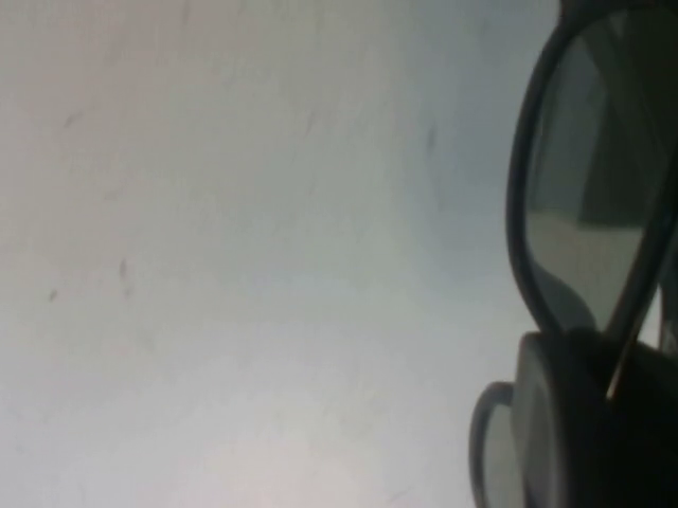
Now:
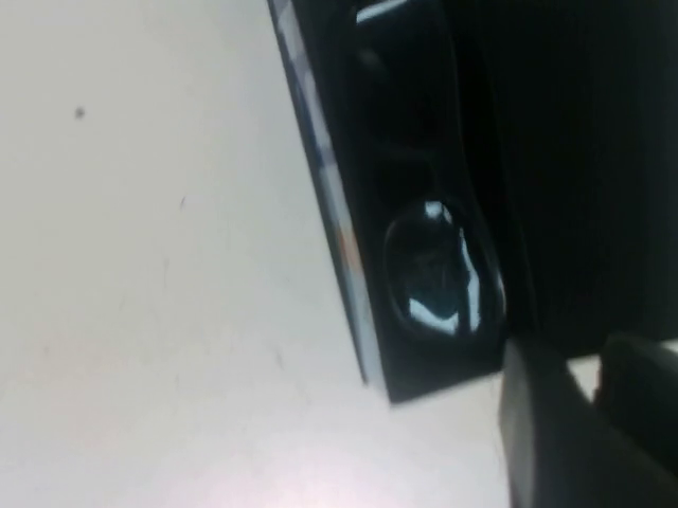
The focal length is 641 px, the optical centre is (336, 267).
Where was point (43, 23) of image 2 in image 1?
out of view
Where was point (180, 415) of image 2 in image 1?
[289, 176]
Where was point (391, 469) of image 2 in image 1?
[488, 323]
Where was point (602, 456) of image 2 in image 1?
on the gripper
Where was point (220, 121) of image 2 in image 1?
out of view
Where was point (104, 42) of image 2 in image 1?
out of view
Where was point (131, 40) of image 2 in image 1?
out of view
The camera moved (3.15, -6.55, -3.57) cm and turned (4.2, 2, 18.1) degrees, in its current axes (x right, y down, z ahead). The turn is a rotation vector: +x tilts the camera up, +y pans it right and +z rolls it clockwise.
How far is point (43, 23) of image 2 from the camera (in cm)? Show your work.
Match in image 1: out of view, so can't triangulate
Estimated depth ~ 22.7 cm
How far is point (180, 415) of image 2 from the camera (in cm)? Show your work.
Match in image 1: (289, 176)
Lens distortion: small
Corrected for the turn = (289, 176) rotated by (-4.2, -2, -18.1) degrees = (249, 245)
Disparity in y = 245 - 415 = -170 px
Pixels from centre = 245 - 267 = -22 px
Depth = (focal length * move down - pixels from centre * move ahead) / disparity = (641 * (-6.55) - (-22) * (-3.57)) / (-170) = (-4198.55 - 78.54) / (-170) = -4277.09 / (-170) = 25.2 cm
